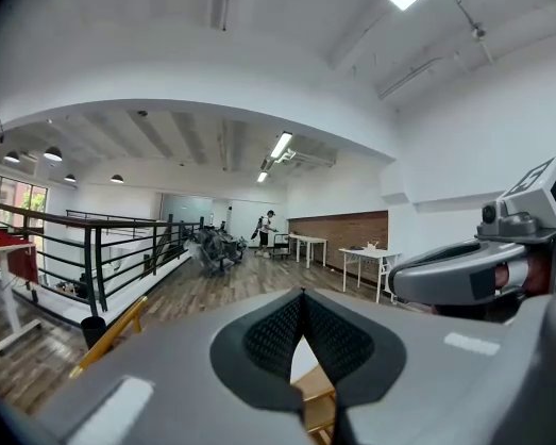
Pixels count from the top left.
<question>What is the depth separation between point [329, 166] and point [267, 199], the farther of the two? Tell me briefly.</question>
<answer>About 7.3 ft further away.</answer>
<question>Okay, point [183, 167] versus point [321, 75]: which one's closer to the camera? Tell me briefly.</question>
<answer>Point [321, 75].</answer>
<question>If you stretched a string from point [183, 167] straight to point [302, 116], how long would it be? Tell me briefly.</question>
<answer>Estimated: 18.7 ft.</answer>
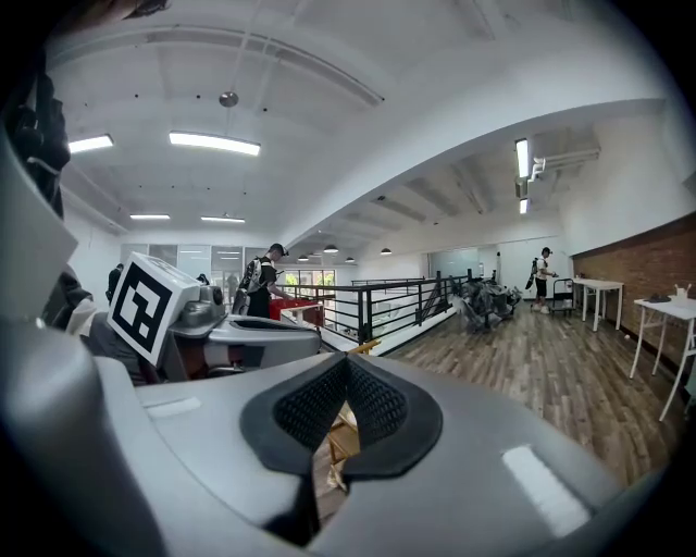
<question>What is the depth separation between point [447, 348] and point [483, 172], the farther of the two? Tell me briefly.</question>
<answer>About 2.4 ft further away.</answer>
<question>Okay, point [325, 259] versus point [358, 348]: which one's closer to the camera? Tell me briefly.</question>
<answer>Point [358, 348].</answer>
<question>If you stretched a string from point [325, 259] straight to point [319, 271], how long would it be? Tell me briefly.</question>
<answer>Estimated: 1.6 ft.</answer>
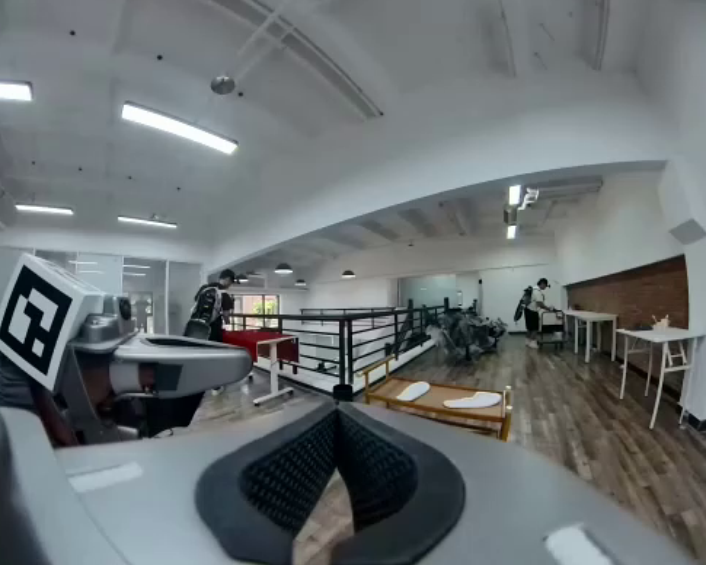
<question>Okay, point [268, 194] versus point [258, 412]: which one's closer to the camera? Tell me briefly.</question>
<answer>Point [258, 412].</answer>
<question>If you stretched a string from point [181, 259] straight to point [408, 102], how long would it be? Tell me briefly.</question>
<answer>Estimated: 18.6 ft.</answer>
